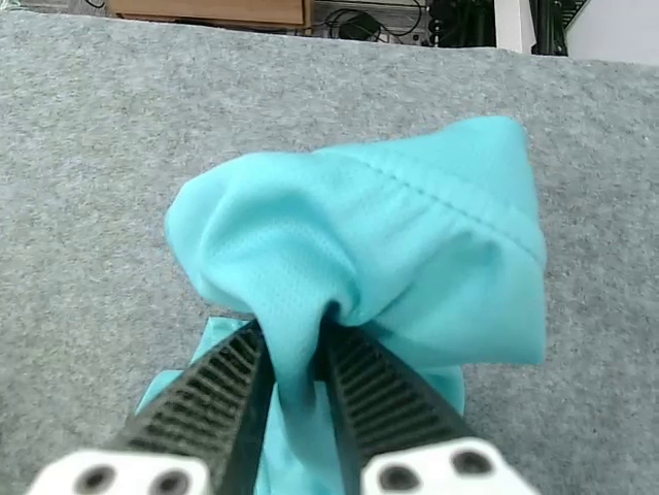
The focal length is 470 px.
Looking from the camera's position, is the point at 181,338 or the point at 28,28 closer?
the point at 181,338

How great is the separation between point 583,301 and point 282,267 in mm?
220

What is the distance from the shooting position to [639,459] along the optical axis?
9.85 inches

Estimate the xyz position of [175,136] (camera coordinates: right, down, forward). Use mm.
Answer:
(-100, -71, 317)

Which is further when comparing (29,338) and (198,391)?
(29,338)

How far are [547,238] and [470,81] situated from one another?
0.365 feet

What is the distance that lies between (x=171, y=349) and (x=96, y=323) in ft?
0.173

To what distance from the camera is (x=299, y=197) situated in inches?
4.71

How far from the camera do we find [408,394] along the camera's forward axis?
95 mm

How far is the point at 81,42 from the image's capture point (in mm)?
341

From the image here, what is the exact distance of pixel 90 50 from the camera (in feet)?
1.111

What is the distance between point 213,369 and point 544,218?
23.9 centimetres

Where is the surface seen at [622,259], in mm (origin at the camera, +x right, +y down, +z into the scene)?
(173, 10, 271)

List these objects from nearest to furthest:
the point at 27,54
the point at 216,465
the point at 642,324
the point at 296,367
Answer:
1. the point at 216,465
2. the point at 296,367
3. the point at 642,324
4. the point at 27,54

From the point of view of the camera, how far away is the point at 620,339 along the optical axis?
0.864 feet

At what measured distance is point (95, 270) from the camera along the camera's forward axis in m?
0.302

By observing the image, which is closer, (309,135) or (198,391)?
(198,391)

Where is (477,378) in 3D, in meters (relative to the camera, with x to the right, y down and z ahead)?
(0.086, 0.077, 0.264)

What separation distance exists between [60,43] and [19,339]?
0.212m

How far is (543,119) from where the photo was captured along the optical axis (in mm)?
293

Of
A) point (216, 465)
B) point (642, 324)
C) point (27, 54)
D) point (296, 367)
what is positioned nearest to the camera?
point (216, 465)

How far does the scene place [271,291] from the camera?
11.9 cm
